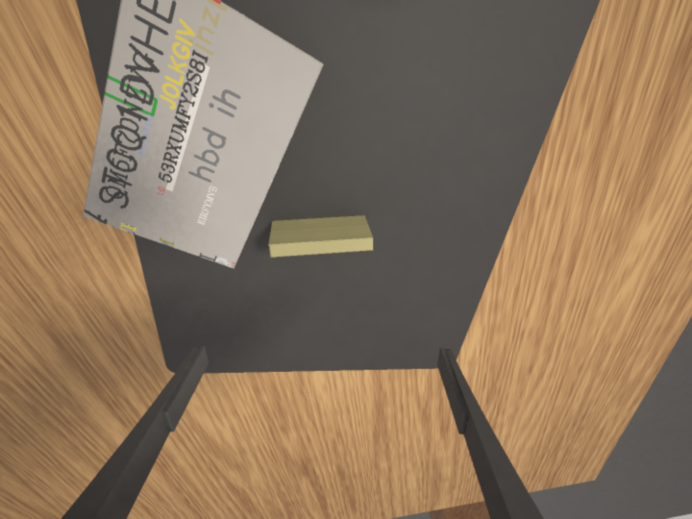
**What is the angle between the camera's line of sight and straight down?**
about 33°

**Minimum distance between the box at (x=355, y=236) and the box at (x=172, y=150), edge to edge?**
about 1.5 centimetres

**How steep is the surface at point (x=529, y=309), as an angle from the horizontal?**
about 0°

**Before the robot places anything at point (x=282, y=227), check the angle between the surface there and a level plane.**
about 90°

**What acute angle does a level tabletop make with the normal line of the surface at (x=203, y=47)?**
about 90°

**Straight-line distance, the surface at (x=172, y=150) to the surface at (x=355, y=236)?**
about 11.1 centimetres

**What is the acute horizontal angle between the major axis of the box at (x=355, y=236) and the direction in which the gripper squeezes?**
about 1°

